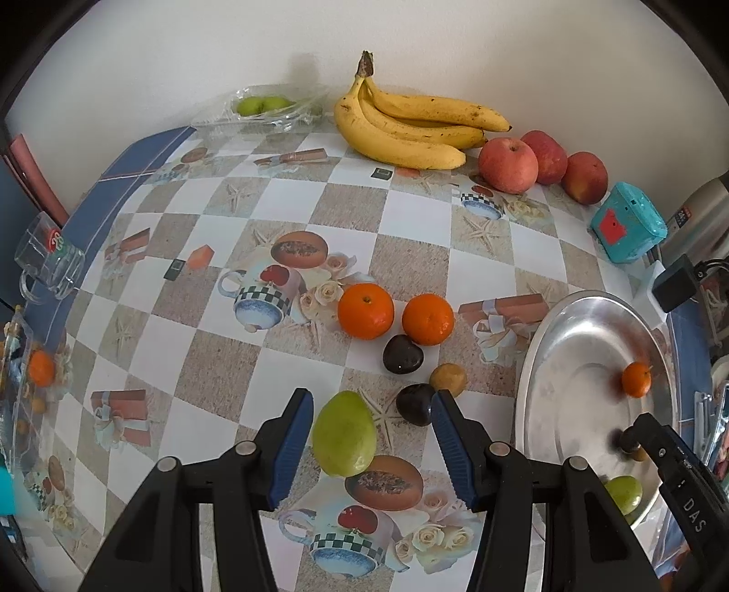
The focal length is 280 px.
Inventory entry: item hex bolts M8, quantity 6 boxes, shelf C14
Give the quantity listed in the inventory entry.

6 boxes

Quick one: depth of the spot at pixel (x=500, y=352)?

20.4 cm

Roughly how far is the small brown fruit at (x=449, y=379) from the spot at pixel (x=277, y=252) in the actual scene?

17.8 cm

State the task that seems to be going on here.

picking up fruit from a table

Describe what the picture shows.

Two black gripper arms reach over a table with a checkered, printed tablecloth, where various fruits and a round metal dish are laid out.

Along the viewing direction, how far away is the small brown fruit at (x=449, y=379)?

17.4 cm

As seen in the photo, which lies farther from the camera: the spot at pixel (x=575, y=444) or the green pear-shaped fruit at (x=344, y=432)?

the spot at pixel (x=575, y=444)

